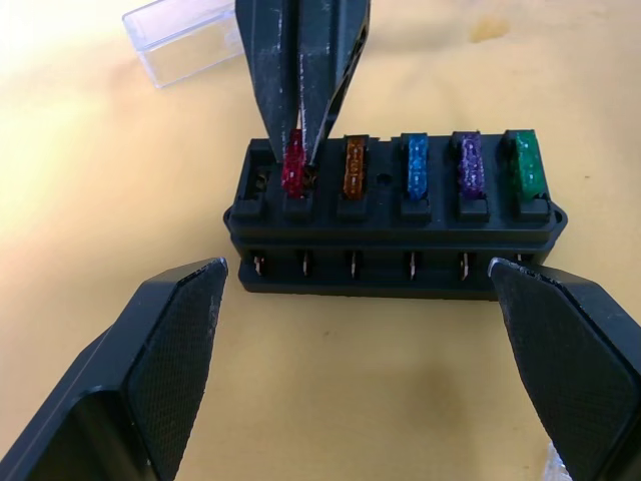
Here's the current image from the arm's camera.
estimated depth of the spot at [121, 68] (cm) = 21.7
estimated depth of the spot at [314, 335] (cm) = 12.6
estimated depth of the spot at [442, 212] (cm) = 11.4
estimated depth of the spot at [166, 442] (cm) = 6.6
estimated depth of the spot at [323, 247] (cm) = 12.1
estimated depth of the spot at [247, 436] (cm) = 11.0
